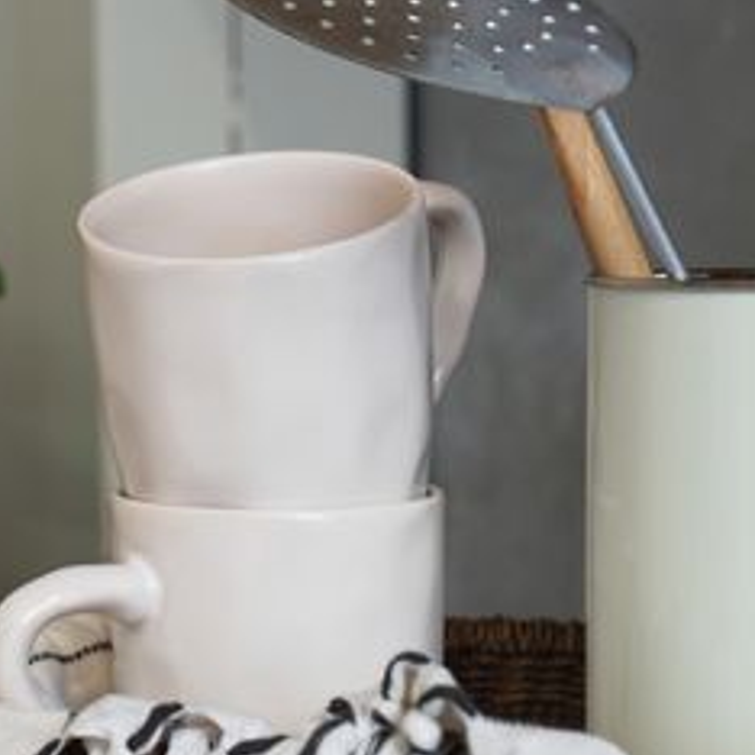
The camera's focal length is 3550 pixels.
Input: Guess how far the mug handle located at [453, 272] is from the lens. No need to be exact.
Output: Around 92cm.
